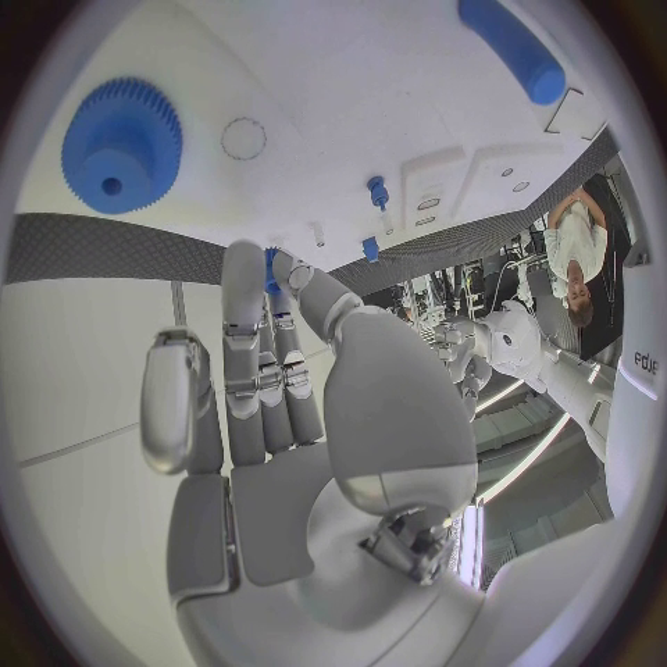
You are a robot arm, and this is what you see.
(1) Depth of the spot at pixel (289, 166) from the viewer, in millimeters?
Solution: 100 millimeters
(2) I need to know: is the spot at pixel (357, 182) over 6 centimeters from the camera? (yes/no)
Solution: yes
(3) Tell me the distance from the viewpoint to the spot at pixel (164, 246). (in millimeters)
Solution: 126 millimeters
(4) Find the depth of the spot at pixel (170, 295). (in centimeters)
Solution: 77.2 centimeters
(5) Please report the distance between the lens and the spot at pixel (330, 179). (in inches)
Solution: 4.8 inches
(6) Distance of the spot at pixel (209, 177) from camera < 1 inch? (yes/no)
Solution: no
